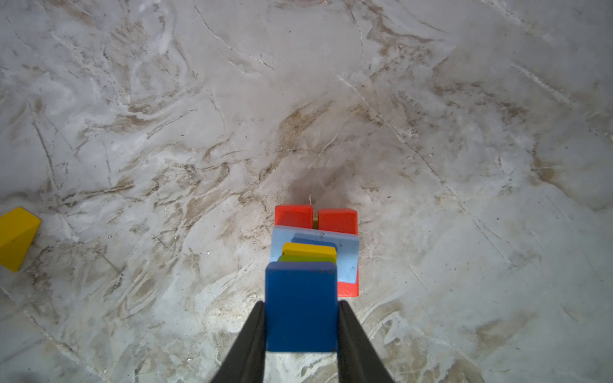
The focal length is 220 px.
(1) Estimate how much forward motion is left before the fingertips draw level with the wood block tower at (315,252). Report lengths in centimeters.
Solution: I'd say 3 cm.
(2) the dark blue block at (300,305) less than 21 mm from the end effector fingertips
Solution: yes
